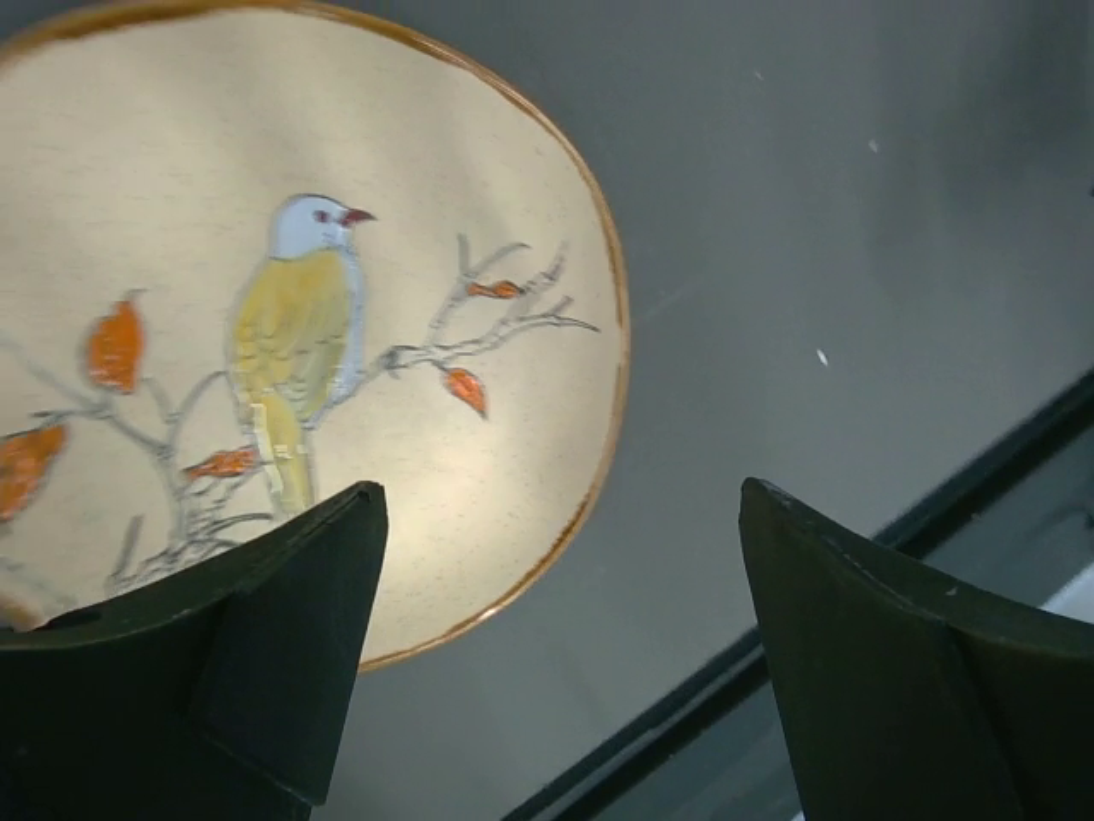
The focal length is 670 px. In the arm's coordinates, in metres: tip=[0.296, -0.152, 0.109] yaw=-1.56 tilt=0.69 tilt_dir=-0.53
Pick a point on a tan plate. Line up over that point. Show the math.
Tan plate: pixel (310, 260)
Where the gripper would land: (459, 396)
Gap right in the picture ≈ -0.044 m
Gap up in the picture ≈ 0.047 m
Picture right, in the arm's axes = (cos(yaw), sin(yaw)) = (cos(-1.56), sin(-1.56)) = (0.011, -1.000)
Picture up, in the arm's axes = (-sin(yaw), cos(yaw)) = (1.000, 0.011)
Move = gap right * picture right + gap up * picture up = -0.044 * (0.011, -1.000) + 0.047 * (1.000, 0.011) = (0.047, 0.045) m
New position = tip + move = (0.296, -0.152) + (0.047, 0.045) = (0.343, -0.107) m
Distance to move = sqrt(0.047^2 + 0.045^2) = 0.065 m
Lined up to begin with (within 0.02 m)? 0.065 >= 0.02, so no
